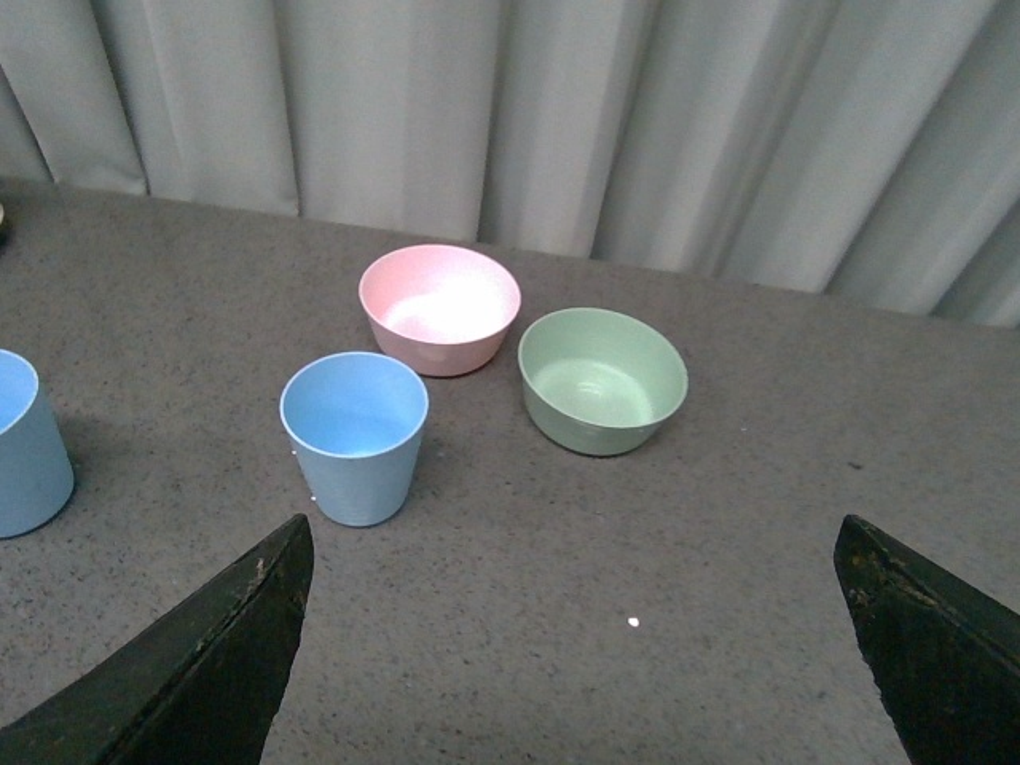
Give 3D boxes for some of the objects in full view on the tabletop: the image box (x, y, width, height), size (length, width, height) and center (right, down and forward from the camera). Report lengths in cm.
- green bowl: [518, 308, 170, 148], [11.6, 11.5, 4.3], [6.3, 0.4, 46.2] cm

